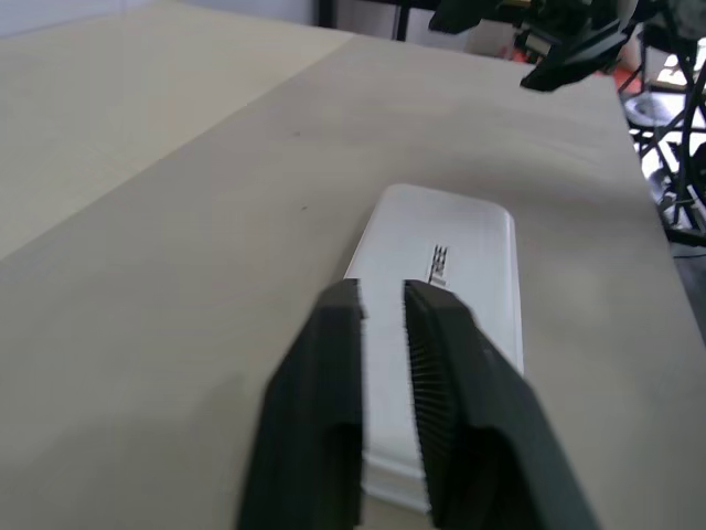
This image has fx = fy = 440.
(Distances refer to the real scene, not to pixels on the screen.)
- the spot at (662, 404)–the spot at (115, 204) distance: 31.3 centimetres.
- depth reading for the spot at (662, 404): 18.6 centimetres.
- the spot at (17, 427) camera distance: 15.6 centimetres.
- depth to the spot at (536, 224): 28.7 centimetres.
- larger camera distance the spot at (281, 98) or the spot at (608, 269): The spot at (281, 98).
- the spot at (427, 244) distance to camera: 22.7 centimetres.
